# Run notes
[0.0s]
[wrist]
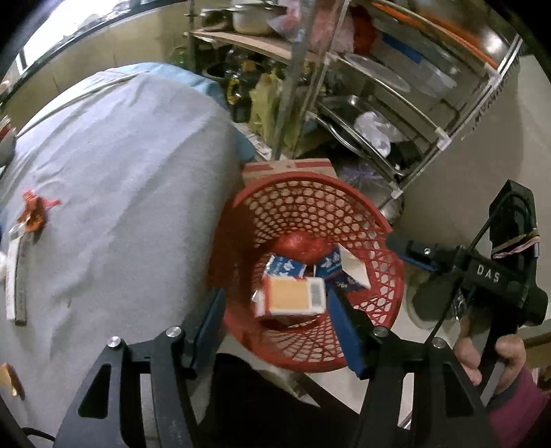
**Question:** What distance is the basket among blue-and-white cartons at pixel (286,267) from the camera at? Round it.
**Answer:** ~0.31 m

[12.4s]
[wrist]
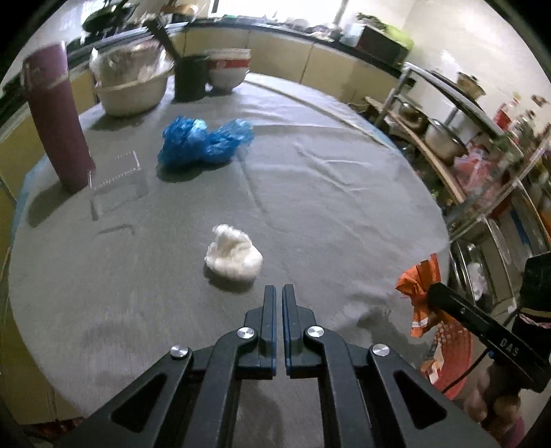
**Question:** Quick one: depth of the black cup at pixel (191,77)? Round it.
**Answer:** ~0.33 m

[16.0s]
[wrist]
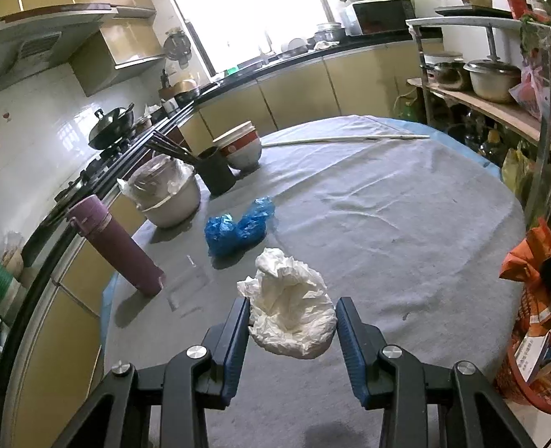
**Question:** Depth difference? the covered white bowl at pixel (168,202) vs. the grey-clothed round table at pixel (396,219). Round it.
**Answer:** ~0.19 m

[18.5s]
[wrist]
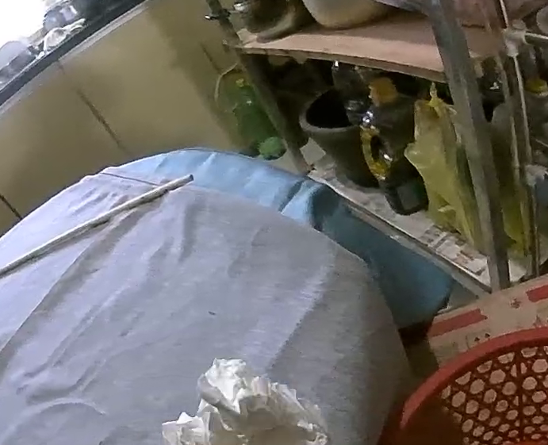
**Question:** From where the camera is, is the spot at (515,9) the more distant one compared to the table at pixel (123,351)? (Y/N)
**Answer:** Y

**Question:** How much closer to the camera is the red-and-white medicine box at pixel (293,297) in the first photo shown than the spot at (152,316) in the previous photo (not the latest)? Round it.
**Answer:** 0.16 m

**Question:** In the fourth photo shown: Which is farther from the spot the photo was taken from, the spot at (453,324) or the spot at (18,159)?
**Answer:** The spot at (18,159)

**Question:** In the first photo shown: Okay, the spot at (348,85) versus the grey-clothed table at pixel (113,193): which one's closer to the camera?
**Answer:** The grey-clothed table at pixel (113,193)

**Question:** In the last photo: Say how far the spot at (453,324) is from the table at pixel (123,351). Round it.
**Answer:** ~0.33 m

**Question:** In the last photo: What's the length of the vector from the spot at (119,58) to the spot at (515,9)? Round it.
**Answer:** ~1.30 m

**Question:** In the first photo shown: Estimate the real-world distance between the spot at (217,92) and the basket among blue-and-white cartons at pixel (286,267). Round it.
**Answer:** ~0.29 m

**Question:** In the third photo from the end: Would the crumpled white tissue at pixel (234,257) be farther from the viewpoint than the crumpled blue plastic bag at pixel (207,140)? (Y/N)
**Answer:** N

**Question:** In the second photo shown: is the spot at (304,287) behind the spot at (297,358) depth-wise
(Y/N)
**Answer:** Y

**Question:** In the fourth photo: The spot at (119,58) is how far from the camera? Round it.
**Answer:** ~1.49 m

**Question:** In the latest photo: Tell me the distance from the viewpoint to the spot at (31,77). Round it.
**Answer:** ~1.39 m

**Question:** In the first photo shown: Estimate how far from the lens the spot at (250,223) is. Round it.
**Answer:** ~0.28 m

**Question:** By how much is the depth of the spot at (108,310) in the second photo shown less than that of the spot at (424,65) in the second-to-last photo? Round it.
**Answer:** 0.61 m

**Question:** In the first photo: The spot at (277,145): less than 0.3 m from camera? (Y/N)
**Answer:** N

